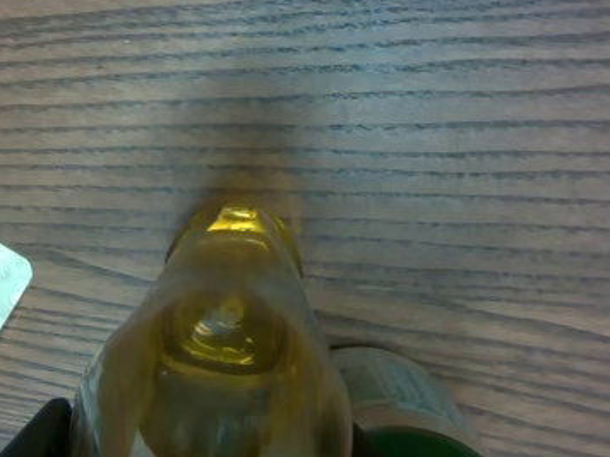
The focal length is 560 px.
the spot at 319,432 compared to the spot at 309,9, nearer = The spot at 319,432
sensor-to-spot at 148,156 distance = 7.3 inches
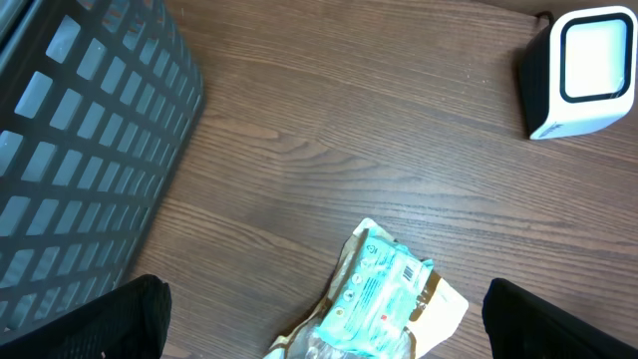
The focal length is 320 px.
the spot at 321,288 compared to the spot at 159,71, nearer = The spot at 159,71
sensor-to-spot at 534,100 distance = 14.8 inches
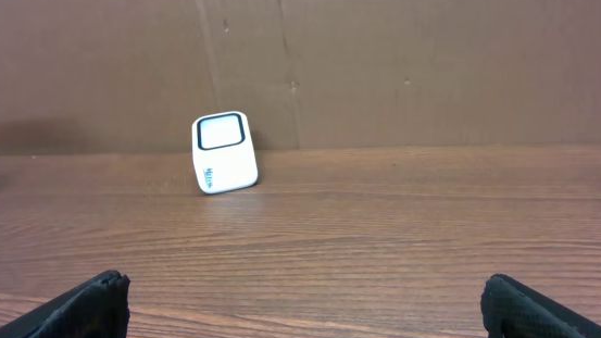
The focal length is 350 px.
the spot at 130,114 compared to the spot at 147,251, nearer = The spot at 147,251
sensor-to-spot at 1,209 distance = 23.0 inches
